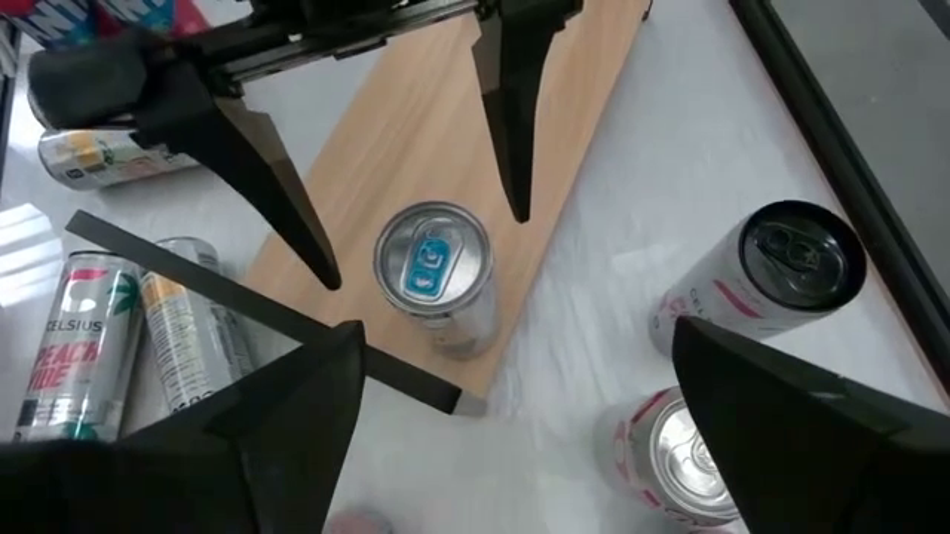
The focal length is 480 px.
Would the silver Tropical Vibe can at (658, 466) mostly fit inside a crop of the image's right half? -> yes
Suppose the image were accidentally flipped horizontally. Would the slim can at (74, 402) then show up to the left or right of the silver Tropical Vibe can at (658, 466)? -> right
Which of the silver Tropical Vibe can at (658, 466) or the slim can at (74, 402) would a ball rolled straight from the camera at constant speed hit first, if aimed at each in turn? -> the silver Tropical Vibe can
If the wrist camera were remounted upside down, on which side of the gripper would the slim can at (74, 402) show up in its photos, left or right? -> right
